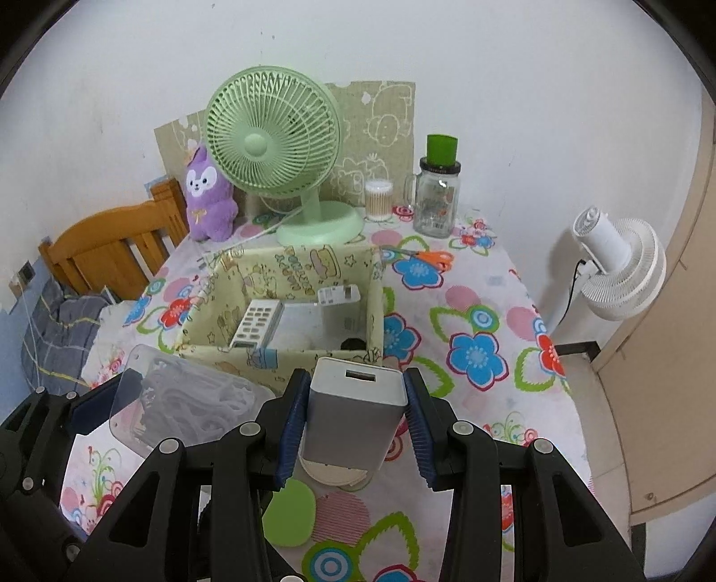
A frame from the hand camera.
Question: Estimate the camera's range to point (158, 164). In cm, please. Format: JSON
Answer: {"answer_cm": 50.2}

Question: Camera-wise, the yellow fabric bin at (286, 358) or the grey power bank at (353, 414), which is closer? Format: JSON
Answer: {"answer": "grey power bank"}

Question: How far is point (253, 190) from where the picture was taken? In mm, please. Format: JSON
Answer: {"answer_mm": 400}

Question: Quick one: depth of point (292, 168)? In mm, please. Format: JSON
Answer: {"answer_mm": 344}

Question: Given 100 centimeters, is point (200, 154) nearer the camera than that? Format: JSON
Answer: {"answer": true}

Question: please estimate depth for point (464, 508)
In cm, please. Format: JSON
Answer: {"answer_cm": 4.7}

